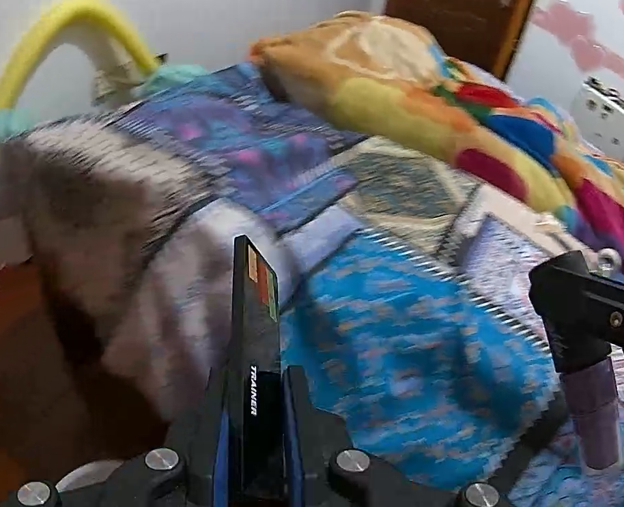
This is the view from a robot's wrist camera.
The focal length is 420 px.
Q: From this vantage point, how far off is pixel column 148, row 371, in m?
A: Pixel column 148, row 371 sits about 0.352m away.
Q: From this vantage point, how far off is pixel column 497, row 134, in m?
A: Pixel column 497, row 134 sits about 0.709m away.
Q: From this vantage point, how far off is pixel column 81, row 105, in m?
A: Pixel column 81, row 105 sits about 1.044m away.
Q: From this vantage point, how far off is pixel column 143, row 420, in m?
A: Pixel column 143, row 420 sits about 0.658m away.
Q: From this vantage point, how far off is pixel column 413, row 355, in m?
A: Pixel column 413, row 355 sits about 0.347m away.
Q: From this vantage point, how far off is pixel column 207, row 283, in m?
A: Pixel column 207, row 283 sits about 0.337m away.
